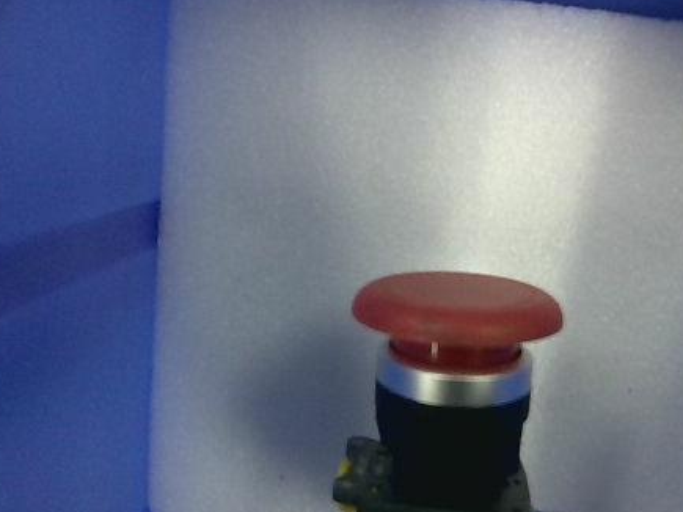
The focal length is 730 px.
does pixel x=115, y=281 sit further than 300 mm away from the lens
No.
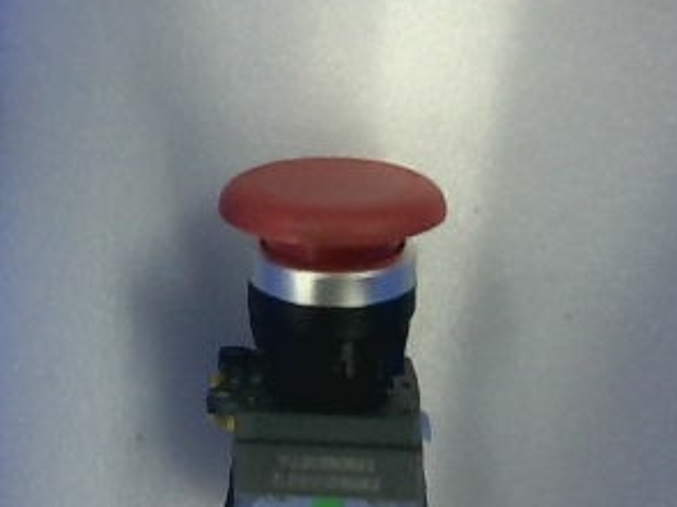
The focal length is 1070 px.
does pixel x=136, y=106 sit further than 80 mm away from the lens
Yes.
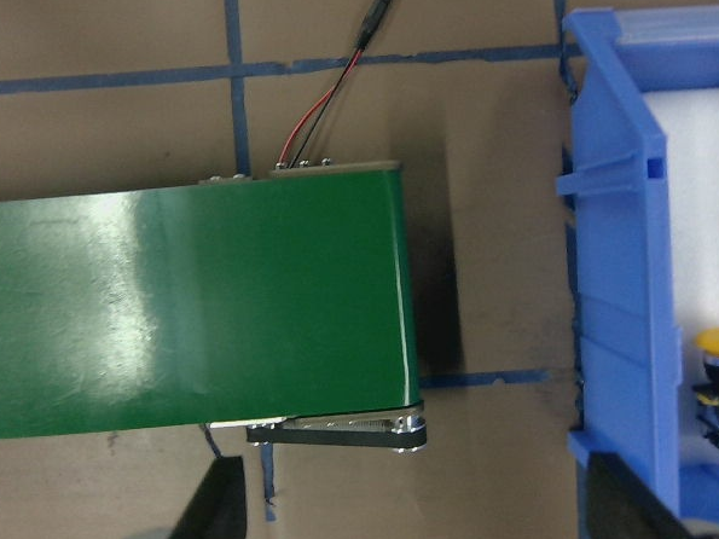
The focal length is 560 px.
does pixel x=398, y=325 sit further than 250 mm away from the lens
Yes.
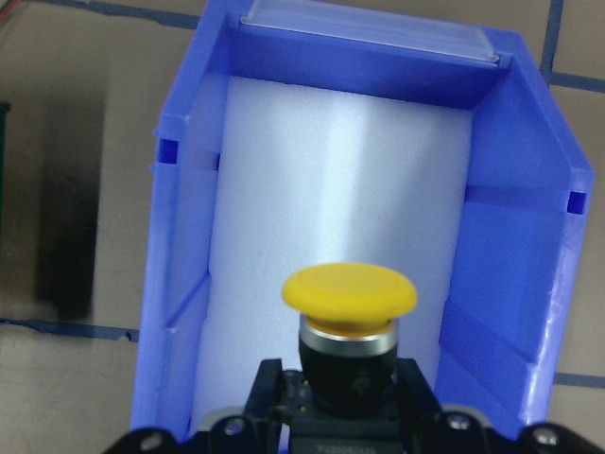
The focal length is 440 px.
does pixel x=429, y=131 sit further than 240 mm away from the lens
Yes.
